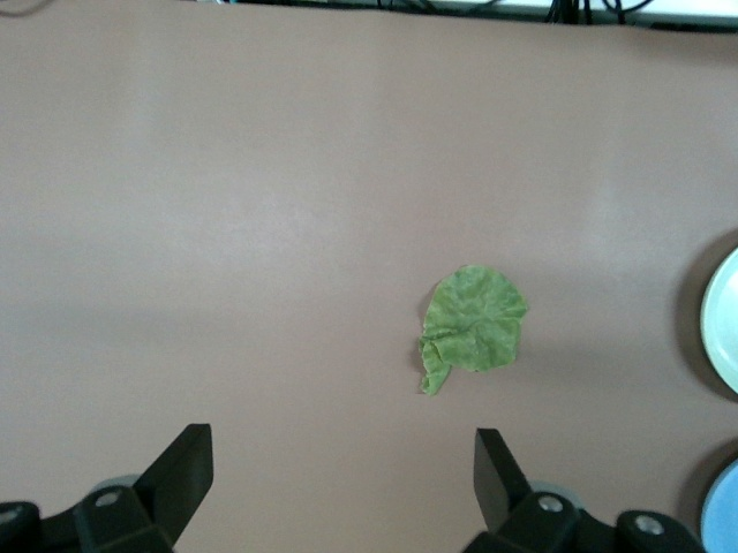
Query: Between the surface at (126, 164) and the surface at (567, 400), how far is it? Reply in plain English.
Result: They're about 55.7 cm apart.
Query: Let me know whether the surface at (232, 318) is farther from the camera than 100 cm. Write 1 for yes and 0 for no.
Result: 0
Query: Can you tell if the surface at (659, 447) is more than 32 cm away from the camera? Write 1 for yes and 0 for no.
Result: 1
Query: Depth reading at the surface at (126, 164)? Reply in plain English.
Result: 49.9 cm or so.
